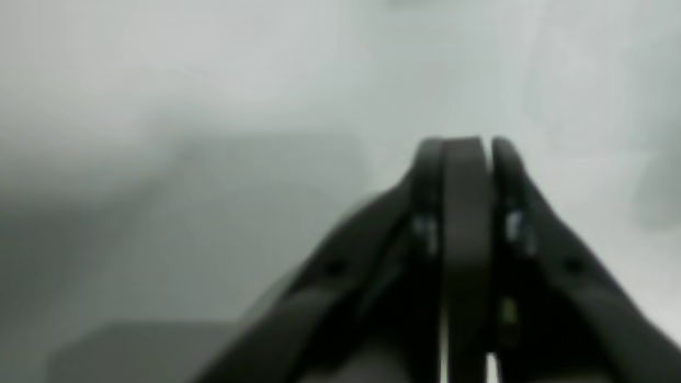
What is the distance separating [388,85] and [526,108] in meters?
0.036

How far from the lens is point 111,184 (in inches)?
6.33

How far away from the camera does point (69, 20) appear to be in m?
0.161

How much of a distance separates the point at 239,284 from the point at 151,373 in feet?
0.104

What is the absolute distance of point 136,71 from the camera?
0.159 m

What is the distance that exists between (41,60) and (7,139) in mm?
21

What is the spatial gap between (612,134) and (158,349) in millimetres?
129

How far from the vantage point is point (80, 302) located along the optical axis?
16.6cm

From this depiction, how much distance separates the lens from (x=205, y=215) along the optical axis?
159 mm

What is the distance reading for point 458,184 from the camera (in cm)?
9.9

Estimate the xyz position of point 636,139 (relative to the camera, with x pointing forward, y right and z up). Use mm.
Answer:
(145, 78, 14)

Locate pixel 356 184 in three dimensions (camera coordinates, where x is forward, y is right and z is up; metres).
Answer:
(0.153, 0.005, 0.002)

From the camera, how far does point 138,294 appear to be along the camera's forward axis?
163mm

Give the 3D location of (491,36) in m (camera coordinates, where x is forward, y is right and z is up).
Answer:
(0.148, 0.039, 0.040)

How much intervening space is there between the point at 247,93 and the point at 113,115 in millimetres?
33

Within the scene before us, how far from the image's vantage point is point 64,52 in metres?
0.161

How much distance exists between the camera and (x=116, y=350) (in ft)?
0.540
